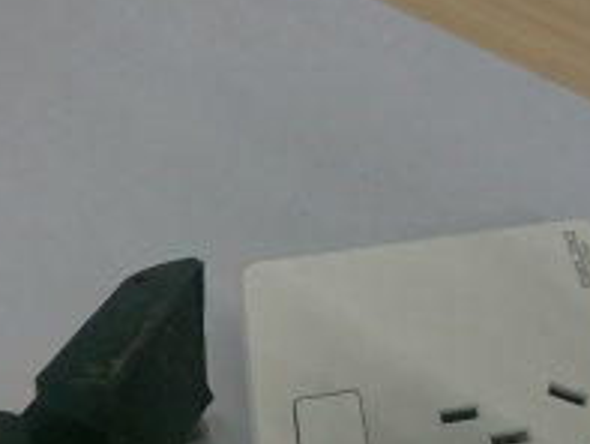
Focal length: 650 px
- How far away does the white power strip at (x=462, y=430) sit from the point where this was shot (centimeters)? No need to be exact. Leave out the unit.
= 13
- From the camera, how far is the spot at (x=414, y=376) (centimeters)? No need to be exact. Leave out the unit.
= 13
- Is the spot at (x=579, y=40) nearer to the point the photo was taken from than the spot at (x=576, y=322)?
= No
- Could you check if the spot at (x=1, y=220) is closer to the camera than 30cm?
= Yes
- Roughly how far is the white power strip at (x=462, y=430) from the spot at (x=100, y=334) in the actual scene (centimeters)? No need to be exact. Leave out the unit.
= 8
